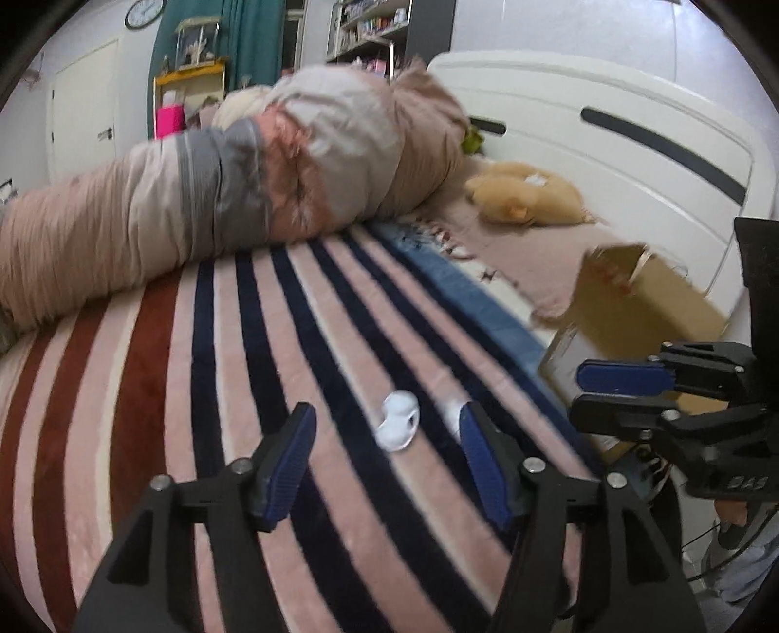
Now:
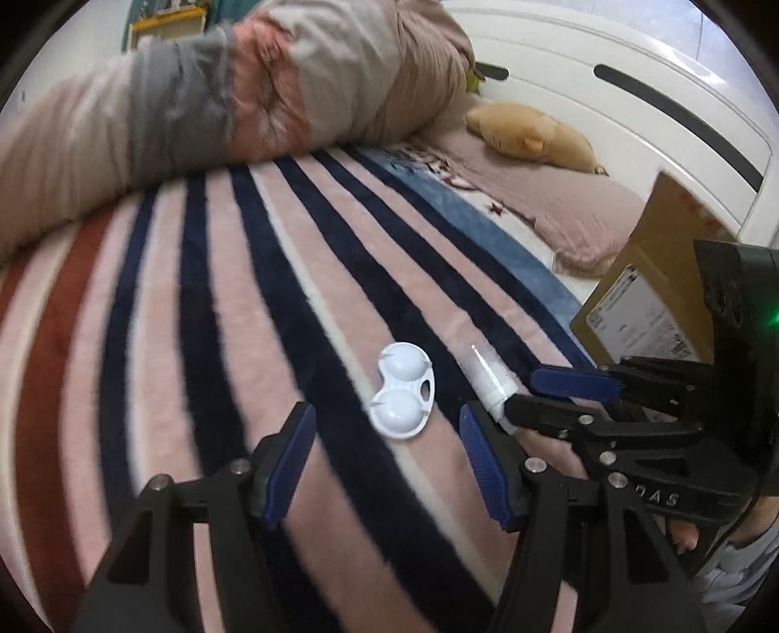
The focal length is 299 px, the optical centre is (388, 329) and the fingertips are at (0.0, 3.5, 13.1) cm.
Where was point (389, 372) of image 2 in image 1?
[390, 410]
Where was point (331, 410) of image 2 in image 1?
[352, 436]
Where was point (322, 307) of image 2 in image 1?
[348, 370]
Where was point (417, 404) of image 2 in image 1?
[406, 429]
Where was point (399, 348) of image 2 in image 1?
[398, 394]
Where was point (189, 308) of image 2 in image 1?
[256, 371]
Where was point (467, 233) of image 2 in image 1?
[460, 303]
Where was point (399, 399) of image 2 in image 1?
[395, 426]
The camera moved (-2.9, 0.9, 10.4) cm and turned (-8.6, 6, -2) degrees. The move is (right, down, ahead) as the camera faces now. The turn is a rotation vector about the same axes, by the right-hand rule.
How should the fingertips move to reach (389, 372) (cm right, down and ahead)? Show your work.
Match in image 1: (390, 410)
Lens distortion: small
With the camera's turn undone = (390, 410) rotated by (8.6, -6, 2) degrees = (357, 363)
Parallax in x = 357 − 389 = -32 px
Pixels from centre = 357 − 388 = -31 px
Depth = (focal length × move right − pixels from centre × move ahead) / parallax = (299 × (-2.9) − (-31) × 10.4) / (-32) = (-867.1 − (-322.4)) / (-32) = -544.7 / (-32) = 17.0 cm
Right of the camera = (x − centre x) × depth / focal length = (389 − 388) × 17.0 / 299 = 0.1 cm
Down from the camera = (y − centre y) × depth / focal length = (372 − 329) × 17.0 / 299 = 2.4 cm
Offset = (right, down, depth) − fingertips = (0.1, 2.4, 17.0) − (0.0, 3.5, 13.1) = (0.1, -1.1, 3.9) cm
Between the fingers? no
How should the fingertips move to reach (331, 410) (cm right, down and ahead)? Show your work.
Match in image 1: (352, 436)
Lens distortion: too large to triangulate
Estimated depth ≈ 15.6 cm
Right of the camera ≈ -3.1 cm
Down from the camera ≈ 4.4 cm
Offset = (right, down, depth) − fingertips = (-3.1, 4.4, 15.6) − (0.0, 3.5, 13.1) = (-3.1, 0.9, 2.5) cm
Between the fingers? no
